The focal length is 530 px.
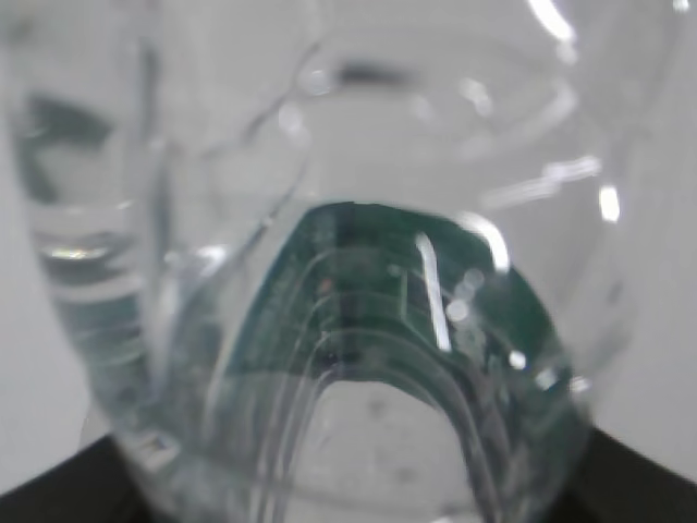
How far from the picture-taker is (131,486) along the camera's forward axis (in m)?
0.066

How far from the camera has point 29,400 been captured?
331 mm

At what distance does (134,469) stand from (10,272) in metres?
0.282

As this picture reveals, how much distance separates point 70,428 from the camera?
378mm

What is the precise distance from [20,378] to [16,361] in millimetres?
12

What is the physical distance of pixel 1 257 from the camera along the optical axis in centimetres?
29.4

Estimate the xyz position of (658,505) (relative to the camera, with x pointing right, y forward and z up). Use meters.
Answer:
(0.035, 0.061, -0.030)

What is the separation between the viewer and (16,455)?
32.3 centimetres

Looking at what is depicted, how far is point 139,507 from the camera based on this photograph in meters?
0.062

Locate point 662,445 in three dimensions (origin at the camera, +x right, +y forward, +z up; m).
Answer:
(0.159, 0.276, -0.104)

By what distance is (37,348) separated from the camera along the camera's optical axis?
333 millimetres

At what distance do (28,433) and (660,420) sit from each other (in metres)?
0.363

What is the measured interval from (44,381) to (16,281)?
2.93 inches

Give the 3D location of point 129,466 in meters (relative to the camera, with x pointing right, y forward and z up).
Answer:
(-0.029, 0.071, -0.030)

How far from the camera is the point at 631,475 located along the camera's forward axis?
0.223 feet

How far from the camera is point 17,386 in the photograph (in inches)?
12.52

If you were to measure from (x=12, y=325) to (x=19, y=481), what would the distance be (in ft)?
0.326
